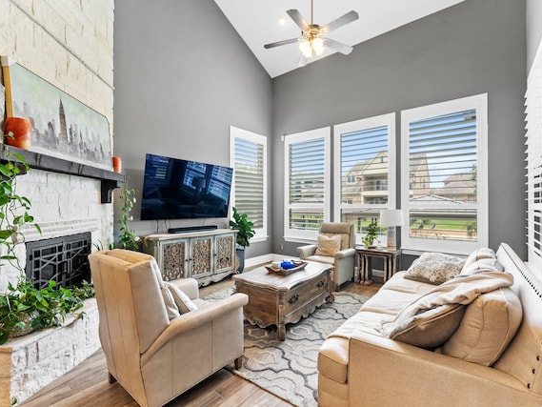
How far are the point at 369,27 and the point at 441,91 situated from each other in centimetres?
155

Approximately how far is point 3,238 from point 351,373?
2.17 metres

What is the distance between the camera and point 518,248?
11.7 ft

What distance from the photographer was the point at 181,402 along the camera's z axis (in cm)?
175

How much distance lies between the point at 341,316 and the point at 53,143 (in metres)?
3.19

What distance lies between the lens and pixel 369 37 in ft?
15.4

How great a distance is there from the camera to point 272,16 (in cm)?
459

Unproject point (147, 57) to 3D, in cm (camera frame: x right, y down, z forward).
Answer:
(-172, -203, 386)

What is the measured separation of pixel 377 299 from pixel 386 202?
8.48 ft

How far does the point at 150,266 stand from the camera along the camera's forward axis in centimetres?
149

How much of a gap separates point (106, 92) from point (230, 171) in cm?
213

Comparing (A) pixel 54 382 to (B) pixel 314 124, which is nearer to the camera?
(A) pixel 54 382

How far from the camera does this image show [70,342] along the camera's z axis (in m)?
2.11

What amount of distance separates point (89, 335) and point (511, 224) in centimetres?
485

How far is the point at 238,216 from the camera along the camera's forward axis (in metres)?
4.95

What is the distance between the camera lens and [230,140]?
16.9ft

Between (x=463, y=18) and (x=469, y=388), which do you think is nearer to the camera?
(x=469, y=388)

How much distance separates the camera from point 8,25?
1.95 m

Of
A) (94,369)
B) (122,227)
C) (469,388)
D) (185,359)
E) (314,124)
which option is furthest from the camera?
(314,124)

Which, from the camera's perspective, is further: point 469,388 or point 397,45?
point 397,45

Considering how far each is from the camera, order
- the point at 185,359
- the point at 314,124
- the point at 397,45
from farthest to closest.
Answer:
1. the point at 314,124
2. the point at 397,45
3. the point at 185,359

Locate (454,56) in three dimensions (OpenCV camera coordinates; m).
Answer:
(2.60, -2.08, 3.97)

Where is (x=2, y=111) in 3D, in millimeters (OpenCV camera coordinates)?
(-1796, -618, 1845)
